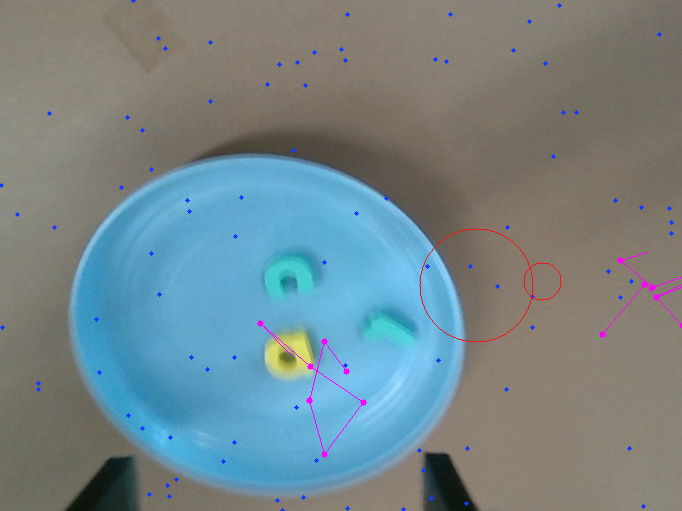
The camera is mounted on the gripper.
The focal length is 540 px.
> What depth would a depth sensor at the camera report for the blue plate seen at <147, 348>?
Roughly 28.9cm.
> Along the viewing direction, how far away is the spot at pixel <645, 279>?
Roughly 28.2cm.
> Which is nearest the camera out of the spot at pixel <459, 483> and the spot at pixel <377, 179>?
The spot at pixel <459, 483>.
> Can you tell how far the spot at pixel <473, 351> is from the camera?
Roughly 30.0cm.
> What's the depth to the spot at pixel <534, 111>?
Roughly 24.8cm.
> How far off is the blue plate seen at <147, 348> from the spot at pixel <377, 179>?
Roughly 15.4cm.
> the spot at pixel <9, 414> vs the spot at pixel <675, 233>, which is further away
The spot at pixel <9, 414>.
